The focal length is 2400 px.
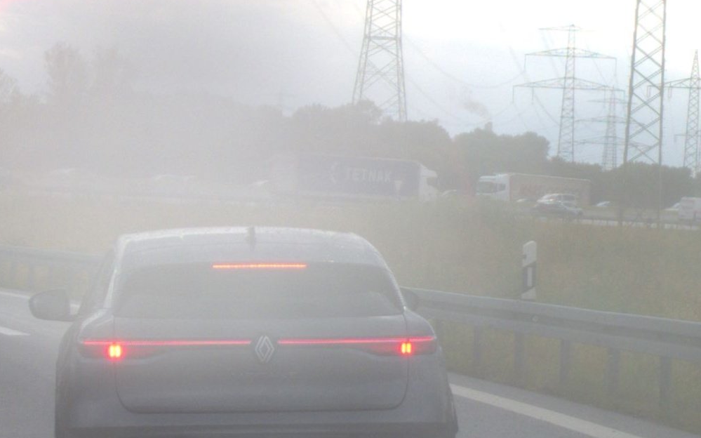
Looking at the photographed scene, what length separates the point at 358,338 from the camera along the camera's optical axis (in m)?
9.58

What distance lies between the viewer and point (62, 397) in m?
9.48

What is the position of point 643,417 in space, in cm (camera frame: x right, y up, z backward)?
(232, -157, -1901)

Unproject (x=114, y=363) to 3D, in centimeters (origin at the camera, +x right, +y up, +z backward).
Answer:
(-93, -57, -954)

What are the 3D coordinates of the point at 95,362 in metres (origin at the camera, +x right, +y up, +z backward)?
(-1.00, -0.56, -9.45)

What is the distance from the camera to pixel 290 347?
9.57 m

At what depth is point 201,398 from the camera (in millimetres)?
9532

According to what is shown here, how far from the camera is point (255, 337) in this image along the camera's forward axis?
957cm

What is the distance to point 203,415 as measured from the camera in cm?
952

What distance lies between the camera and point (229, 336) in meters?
9.52

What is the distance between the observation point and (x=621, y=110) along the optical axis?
23.0 m

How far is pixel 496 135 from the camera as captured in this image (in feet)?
76.4
